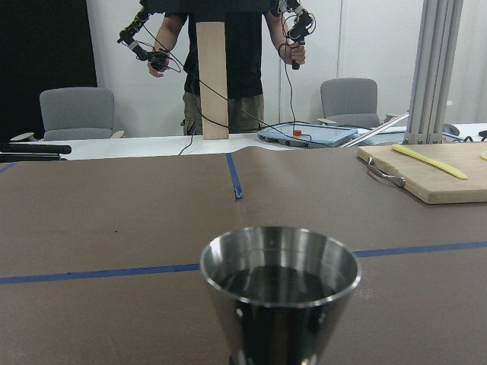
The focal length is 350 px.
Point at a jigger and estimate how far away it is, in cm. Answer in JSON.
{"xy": [281, 281], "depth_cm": 22.3}
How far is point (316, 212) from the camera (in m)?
0.428
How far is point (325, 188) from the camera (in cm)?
50.2
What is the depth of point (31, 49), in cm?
211.9
